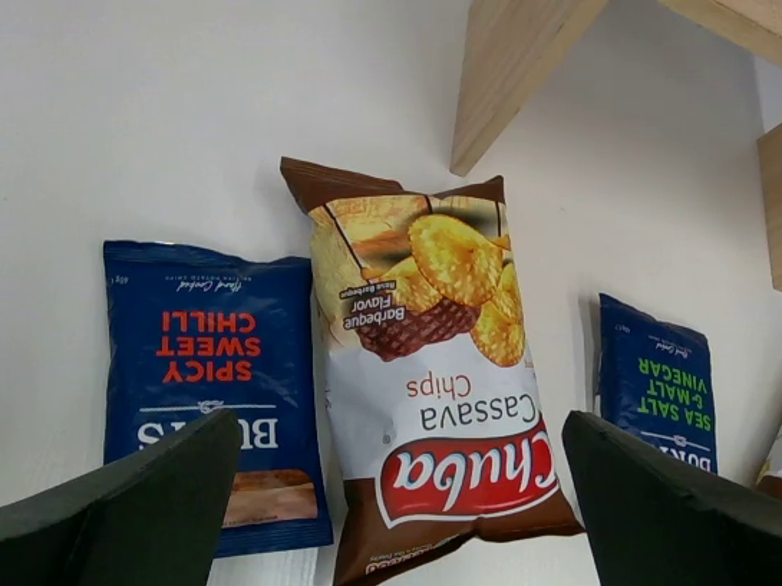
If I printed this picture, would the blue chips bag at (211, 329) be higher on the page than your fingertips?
Yes.
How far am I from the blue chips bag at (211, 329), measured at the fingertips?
My estimate: 24.1 cm.
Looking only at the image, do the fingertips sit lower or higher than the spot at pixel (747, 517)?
The fingertips are higher in the image.
